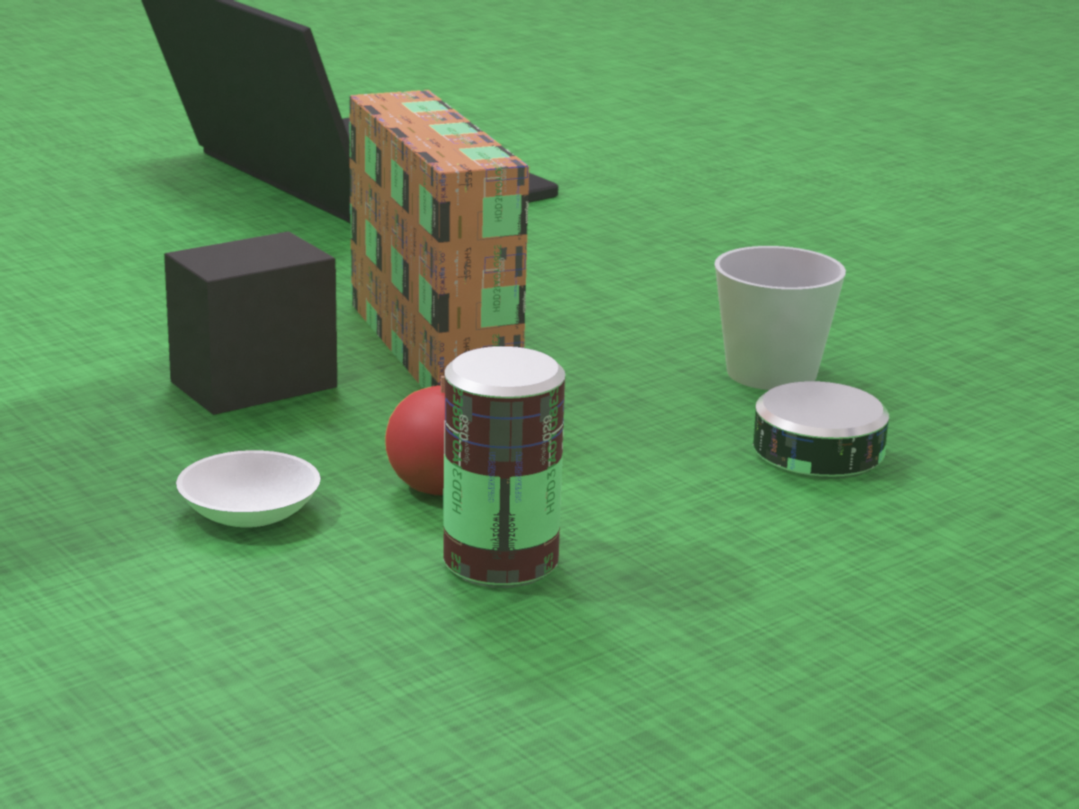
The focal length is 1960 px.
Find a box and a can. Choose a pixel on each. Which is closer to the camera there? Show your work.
Box: pixel (434, 231), depth ≈ 128.7 cm
Can: pixel (503, 466), depth ≈ 106.1 cm
Comparison: 106.1 < 128.7
Answer: can
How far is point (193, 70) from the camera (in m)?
1.780
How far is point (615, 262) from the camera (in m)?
1.615
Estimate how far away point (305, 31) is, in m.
1.555
